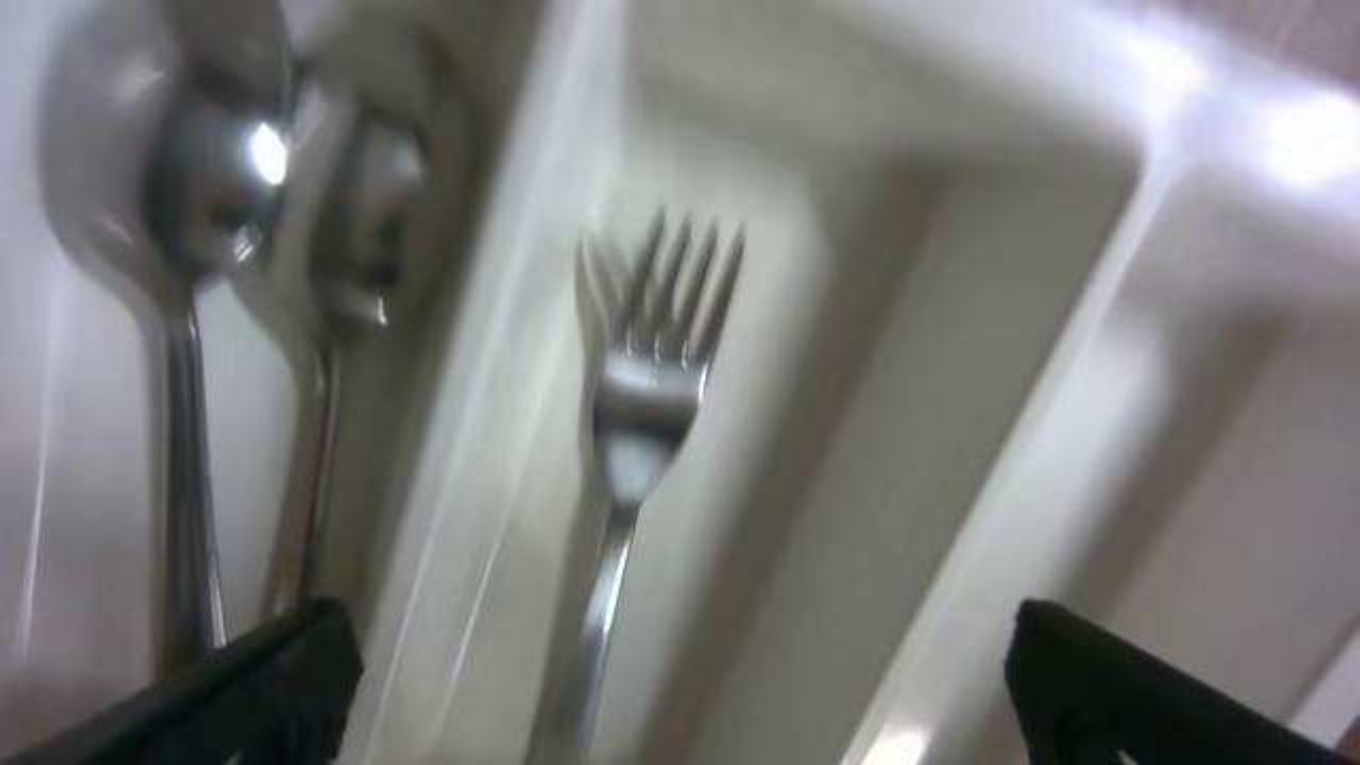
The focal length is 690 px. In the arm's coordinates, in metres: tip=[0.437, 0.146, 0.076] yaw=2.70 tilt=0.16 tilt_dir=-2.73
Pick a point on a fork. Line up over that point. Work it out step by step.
Fork: at (664, 343)
Where the gripper would land: (642, 425)
Offset right in the picture ~ 0.006 m
Offset up in the picture ~ 0.020 m
Picture right, in the arm's axes = (cos(yaw), sin(yaw)) = (cos(2.70), sin(2.70)) = (-0.904, 0.427)
Picture up, in the arm's axes = (-sin(yaw), cos(yaw)) = (-0.427, -0.904)
Move = offset right * picture right + offset up * picture up = 0.006 * (-0.904, 0.427) + 0.020 * (-0.427, -0.904) = (-0.014, -0.016) m
Goal = tip + move = (0.437, 0.146) + (-0.014, -0.016) = (0.423, 0.130) m
Length of the move = sqrt((-0.014)**2 + (-0.016)**2) = 0.021 m
Lined up already (within 0.02 m)? 0.021 >= 0.02, so no
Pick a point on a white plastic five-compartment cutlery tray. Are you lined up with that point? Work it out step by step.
White plastic five-compartment cutlery tray: at (1027, 406)
Where the gripper would land: (642, 425)
Offset right in the picture ~ 0.071 m
Offset up in the picture ~ 0.018 m
Picture right, in the arm's axes = (cos(yaw), sin(yaw)) = (cos(2.70), sin(2.70)) = (-0.904, 0.427)
Picture up, in the arm's axes = (-sin(yaw), cos(yaw)) = (-0.427, -0.904)
Move = offset right * picture right + offset up * picture up = 0.071 * (-0.904, 0.427) + 0.018 * (-0.427, -0.904) = (-0.072, 0.014) m
Goal = tip + move = (0.437, 0.146) + (-0.072, 0.014) = (0.365, 0.160) m
Length of the move = sqrt((-0.072)**2 + 0.014**2) = 0.073 m
Lined up (within 0.02 m)? 0.073 >= 0.02, so no
